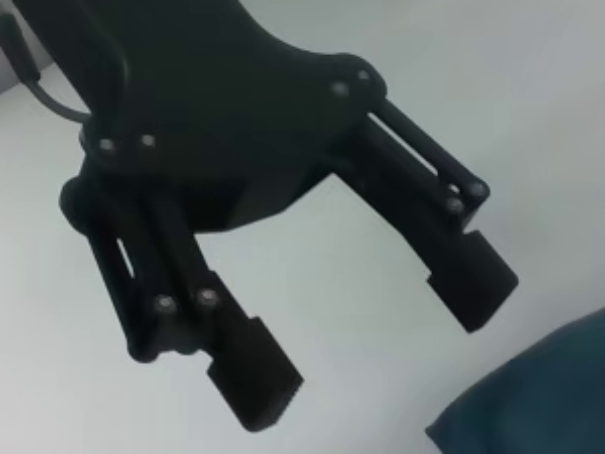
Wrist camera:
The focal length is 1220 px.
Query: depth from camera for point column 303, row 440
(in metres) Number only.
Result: 0.427
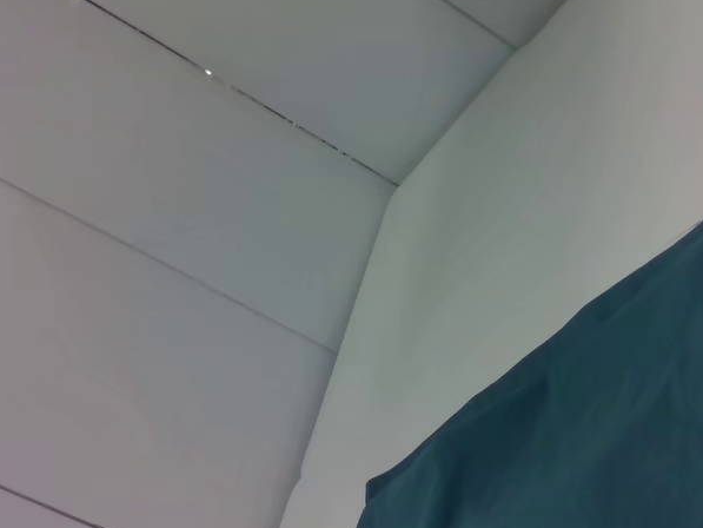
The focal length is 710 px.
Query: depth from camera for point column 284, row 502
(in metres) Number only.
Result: 1.006
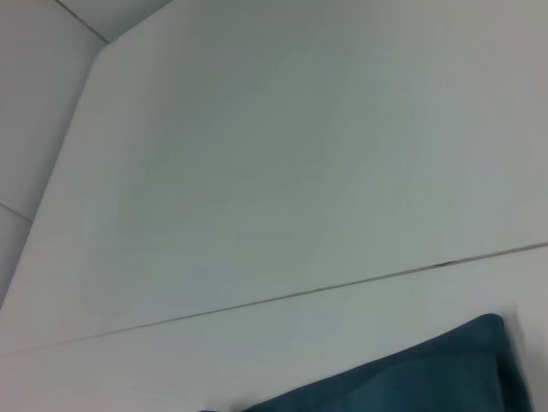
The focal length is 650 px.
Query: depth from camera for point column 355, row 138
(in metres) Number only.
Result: 0.604
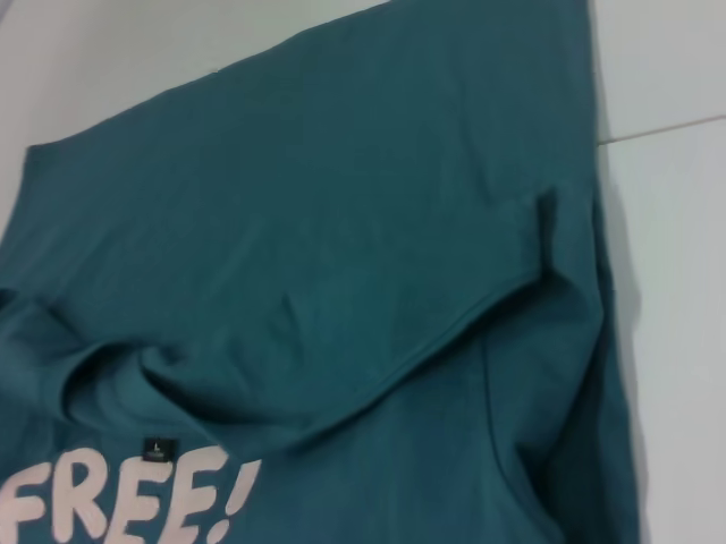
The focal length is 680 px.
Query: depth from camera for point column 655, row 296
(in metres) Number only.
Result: 0.293
